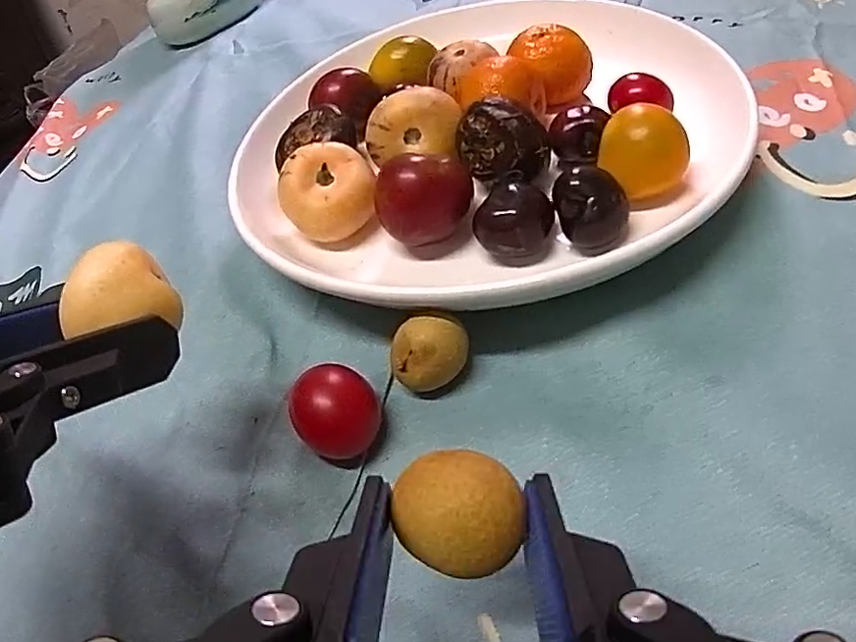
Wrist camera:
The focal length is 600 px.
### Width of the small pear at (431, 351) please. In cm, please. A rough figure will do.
3 centimetres.

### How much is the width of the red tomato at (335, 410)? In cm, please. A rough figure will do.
3 centimetres.

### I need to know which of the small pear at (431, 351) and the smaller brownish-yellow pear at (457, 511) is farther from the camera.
The small pear.

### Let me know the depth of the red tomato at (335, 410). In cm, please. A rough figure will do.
19 centimetres.

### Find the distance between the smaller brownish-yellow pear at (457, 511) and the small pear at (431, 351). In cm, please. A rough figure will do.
10 centimetres.

